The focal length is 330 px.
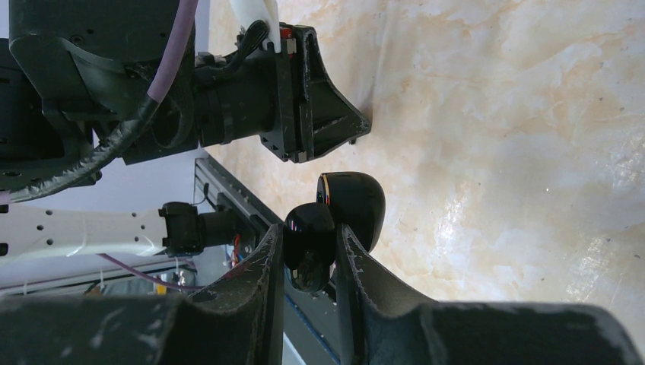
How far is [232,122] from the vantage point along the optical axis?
229 mm

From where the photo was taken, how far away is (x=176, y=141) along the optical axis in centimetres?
21.0

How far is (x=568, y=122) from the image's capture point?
184 mm

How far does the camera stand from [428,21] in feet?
0.839

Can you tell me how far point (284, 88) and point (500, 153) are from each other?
6.00 inches

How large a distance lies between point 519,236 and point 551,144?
0.199 ft

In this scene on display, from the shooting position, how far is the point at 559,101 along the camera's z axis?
0.614 feet

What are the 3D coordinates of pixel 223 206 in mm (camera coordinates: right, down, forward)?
(-201, 44, 663)

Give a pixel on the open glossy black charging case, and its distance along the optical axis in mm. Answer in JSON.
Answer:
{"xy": [312, 247], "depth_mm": 115}

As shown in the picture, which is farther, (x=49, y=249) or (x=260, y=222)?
(x=260, y=222)

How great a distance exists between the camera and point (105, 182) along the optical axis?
2.459 feet

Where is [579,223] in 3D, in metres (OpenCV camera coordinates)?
(0.144, 0.022, 0.183)

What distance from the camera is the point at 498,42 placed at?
213 millimetres

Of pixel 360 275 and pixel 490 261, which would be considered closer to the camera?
pixel 360 275

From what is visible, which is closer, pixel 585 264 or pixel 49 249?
pixel 585 264

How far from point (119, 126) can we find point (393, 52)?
0.222 metres

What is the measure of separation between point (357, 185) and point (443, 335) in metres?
0.128

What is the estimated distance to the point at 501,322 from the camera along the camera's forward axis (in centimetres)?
3.3
